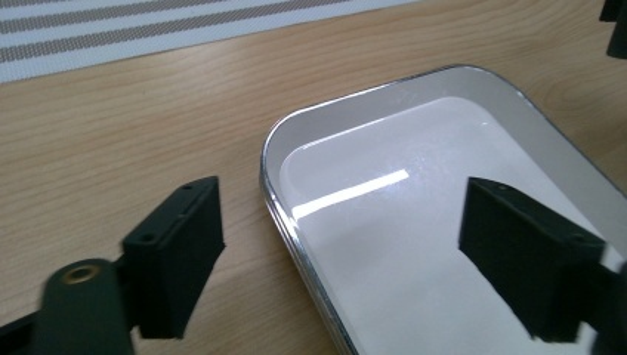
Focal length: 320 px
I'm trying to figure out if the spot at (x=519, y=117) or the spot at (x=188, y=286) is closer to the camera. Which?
Going with the spot at (x=188, y=286).
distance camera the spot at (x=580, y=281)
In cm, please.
Roughly 6.4 cm.
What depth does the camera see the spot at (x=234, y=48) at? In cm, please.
The spot at (x=234, y=48) sits about 20.0 cm away.
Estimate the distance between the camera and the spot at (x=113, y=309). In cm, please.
About 5.4 cm.
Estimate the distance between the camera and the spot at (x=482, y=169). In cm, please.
17.8 cm, roughly.
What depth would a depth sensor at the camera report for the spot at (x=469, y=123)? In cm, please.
The spot at (x=469, y=123) sits about 19.1 cm away.
